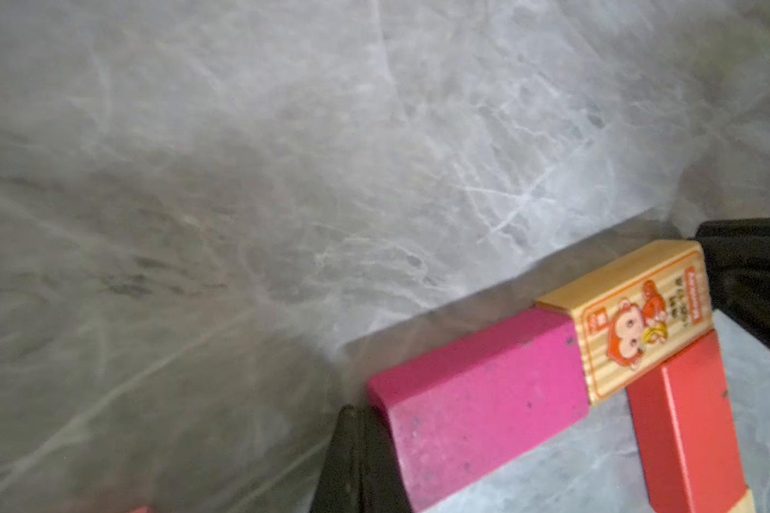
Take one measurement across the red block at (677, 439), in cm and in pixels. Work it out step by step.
Actual size ≈ 3.3 cm
Edges: (639, 447), (735, 428)
Apparent size = √((735 - 639)² + (447 - 428)²) = 98 px
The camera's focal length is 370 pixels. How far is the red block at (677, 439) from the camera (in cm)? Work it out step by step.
Distance from the camera = focal length · actual size / apparent size = 370 · 3.3 / 98 = 12.5 cm
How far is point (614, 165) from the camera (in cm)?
13.0
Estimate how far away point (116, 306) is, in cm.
8.1
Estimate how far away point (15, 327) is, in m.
0.075
